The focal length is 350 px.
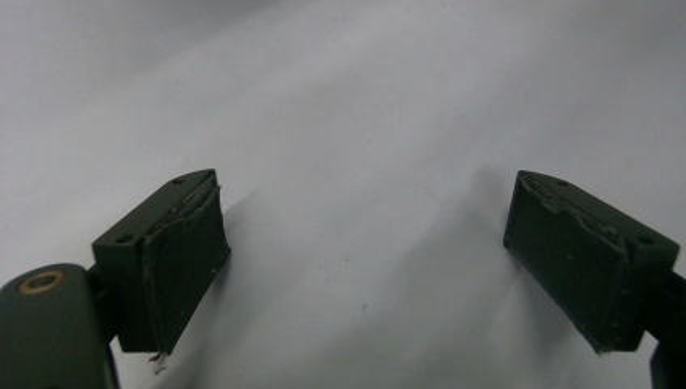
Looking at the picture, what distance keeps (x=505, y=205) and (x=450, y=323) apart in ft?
0.130

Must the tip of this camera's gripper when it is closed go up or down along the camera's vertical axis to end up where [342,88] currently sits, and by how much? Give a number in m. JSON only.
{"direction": "up", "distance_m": 0.044}

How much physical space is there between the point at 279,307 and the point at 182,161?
0.055m

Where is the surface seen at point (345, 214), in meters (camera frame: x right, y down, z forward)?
(0.001, 0.006, 0.103)

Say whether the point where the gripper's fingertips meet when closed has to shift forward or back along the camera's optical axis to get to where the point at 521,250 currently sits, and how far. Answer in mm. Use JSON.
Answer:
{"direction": "back", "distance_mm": 26}

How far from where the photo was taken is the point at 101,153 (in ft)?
0.364

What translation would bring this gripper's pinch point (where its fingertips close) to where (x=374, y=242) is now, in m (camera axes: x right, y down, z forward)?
(-0.001, 0.007, -0.013)

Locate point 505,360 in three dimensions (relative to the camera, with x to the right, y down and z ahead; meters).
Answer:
(0.041, 0.042, 0.087)

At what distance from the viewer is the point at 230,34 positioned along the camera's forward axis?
0.134m

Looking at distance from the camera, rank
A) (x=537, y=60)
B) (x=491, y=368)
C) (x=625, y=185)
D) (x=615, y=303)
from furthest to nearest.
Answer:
1. (x=537, y=60)
2. (x=625, y=185)
3. (x=491, y=368)
4. (x=615, y=303)

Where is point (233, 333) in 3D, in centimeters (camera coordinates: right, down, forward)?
(-2.7, 3.5, 8.9)

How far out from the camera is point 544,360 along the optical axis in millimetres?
87

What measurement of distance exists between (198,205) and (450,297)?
2.66 inches

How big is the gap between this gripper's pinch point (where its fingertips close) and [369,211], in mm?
9

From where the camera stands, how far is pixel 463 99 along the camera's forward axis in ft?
0.402

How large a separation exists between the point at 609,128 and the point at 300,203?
0.107 m

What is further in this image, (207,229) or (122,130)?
(122,130)

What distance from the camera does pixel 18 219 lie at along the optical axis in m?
0.101

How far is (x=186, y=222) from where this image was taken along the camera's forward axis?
0.228ft

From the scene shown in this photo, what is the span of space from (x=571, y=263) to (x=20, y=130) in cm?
16.2

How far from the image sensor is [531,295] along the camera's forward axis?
94 mm

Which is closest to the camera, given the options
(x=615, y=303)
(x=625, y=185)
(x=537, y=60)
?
(x=615, y=303)

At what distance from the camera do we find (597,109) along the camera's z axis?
122 millimetres

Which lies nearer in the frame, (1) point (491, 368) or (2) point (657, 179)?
(1) point (491, 368)

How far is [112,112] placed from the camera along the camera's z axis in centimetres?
11.8

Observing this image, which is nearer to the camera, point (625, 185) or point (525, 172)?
point (525, 172)

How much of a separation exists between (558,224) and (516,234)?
0.052 feet
